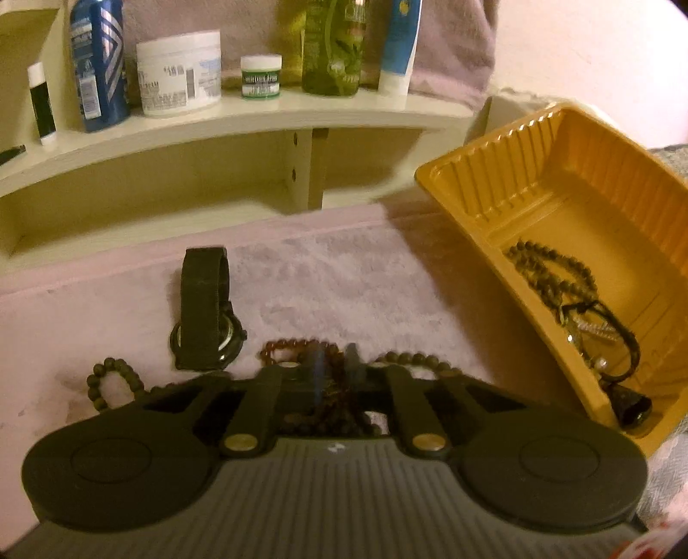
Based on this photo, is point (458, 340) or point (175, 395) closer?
point (175, 395)

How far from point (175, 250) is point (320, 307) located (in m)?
0.120

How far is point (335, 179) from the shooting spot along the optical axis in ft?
1.058

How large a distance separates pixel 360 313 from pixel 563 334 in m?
0.121

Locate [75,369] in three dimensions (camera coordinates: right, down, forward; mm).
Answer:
(-157, 58, 137)

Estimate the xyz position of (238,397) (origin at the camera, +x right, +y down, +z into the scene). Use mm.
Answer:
(-28, 36, 83)

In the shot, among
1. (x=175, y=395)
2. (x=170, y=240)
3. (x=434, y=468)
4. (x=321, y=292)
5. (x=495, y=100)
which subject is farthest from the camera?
(x=495, y=100)

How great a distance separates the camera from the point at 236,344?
0.534 ft

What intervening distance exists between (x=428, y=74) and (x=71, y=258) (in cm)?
38.8

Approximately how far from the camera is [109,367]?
141mm

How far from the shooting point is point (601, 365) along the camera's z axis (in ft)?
0.480

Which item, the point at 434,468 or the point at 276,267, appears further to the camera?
the point at 276,267

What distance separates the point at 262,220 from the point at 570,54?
580mm

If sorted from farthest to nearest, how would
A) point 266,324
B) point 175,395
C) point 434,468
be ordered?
1. point 266,324
2. point 175,395
3. point 434,468

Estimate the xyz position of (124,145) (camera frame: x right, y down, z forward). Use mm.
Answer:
(-135, -80, 158)

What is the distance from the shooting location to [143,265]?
0.669 feet

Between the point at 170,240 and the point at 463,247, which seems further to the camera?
the point at 463,247

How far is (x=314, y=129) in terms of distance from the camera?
0.208 meters

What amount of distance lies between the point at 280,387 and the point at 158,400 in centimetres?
3.5

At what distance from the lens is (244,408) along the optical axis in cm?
7.2

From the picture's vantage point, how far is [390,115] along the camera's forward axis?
0.707ft

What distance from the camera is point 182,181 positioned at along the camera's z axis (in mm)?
281

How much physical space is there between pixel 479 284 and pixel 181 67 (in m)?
0.260
